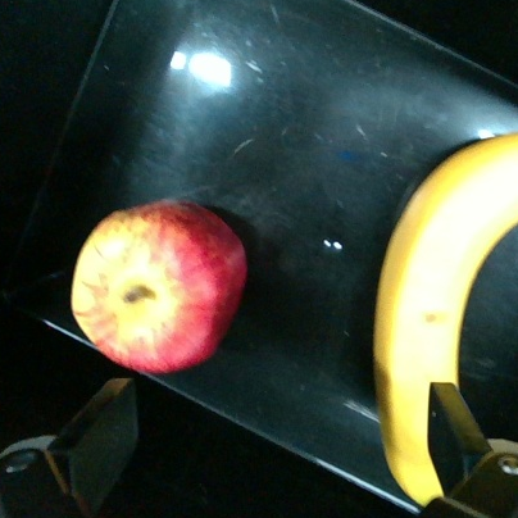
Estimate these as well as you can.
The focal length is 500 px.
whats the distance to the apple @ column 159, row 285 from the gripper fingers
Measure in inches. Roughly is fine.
3 inches
